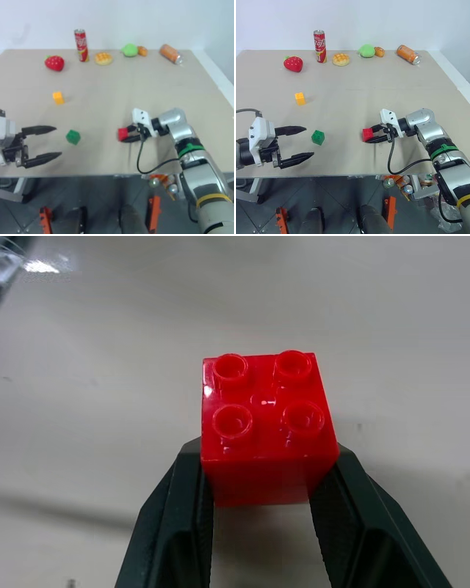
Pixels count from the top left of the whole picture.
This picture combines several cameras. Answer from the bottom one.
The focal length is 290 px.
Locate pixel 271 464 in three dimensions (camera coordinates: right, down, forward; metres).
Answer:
(0.009, 0.012, 0.069)

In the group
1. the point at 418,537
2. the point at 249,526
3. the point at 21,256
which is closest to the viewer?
the point at 418,537

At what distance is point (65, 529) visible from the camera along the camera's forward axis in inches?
3.55

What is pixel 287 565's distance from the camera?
3.17 inches

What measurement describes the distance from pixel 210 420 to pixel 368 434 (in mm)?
64

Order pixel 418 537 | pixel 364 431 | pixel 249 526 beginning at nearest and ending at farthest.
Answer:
pixel 418 537 < pixel 249 526 < pixel 364 431

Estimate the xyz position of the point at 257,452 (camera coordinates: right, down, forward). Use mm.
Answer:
(6, 9, 67)

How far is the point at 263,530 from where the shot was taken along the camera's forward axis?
0.085 metres

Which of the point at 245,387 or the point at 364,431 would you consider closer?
the point at 245,387

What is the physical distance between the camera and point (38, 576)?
3.31 inches

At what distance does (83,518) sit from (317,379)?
83 mm

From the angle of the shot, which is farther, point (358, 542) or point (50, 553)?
point (50, 553)

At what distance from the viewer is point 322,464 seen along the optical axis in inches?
2.74

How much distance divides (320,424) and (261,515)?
3.6 cm

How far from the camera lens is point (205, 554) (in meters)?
0.066

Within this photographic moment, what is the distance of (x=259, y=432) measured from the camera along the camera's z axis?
0.229ft

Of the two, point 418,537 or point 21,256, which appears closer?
point 418,537

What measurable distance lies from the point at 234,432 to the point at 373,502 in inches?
1.34

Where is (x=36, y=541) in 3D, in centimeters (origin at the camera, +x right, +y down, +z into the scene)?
(-6.1, 4.0, 8.9)

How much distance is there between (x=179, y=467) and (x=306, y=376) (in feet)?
0.128

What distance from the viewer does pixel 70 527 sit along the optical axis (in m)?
0.091

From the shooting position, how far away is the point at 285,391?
75 millimetres

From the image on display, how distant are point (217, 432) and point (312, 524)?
43mm
